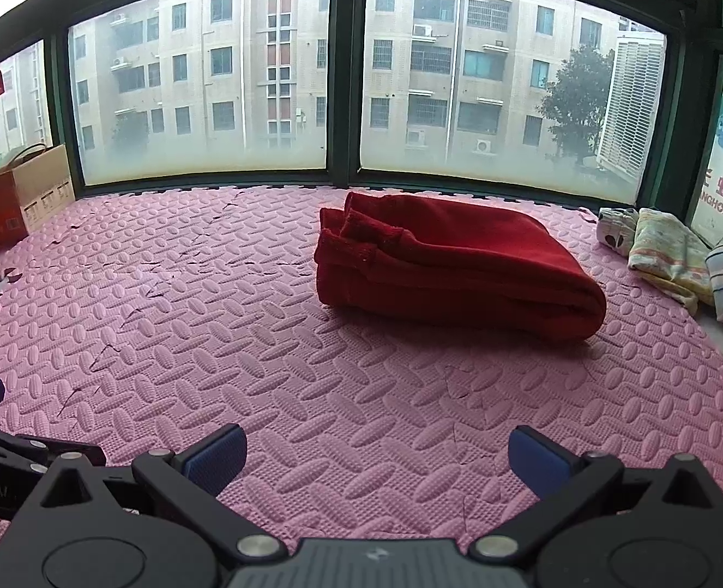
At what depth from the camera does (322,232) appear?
1.028 ft

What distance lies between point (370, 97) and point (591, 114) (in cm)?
39.9

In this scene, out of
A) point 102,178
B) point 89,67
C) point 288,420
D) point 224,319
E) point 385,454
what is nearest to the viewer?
point 385,454

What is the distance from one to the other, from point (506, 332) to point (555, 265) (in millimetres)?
71

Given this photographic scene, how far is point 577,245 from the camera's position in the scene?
1.638 feet

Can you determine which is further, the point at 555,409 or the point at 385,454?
the point at 555,409

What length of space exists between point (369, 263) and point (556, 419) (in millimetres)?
175

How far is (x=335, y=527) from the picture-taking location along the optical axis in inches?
7.16

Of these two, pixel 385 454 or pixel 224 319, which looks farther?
pixel 224 319

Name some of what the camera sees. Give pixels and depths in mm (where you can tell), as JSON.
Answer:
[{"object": "window", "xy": [203, 78]}, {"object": "folded red garment", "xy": [454, 269], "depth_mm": 304}]

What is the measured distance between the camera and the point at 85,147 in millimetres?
686

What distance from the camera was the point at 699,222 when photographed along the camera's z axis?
61.5 cm

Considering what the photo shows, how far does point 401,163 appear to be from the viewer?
69.1 centimetres

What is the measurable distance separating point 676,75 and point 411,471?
801mm

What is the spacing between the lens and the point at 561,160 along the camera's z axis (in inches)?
25.79

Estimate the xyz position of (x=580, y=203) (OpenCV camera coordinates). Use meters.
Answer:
(0.399, -0.174, 0.659)

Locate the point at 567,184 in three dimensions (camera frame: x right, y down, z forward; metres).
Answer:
(0.384, -0.214, 0.676)

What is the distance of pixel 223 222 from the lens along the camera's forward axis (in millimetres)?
527
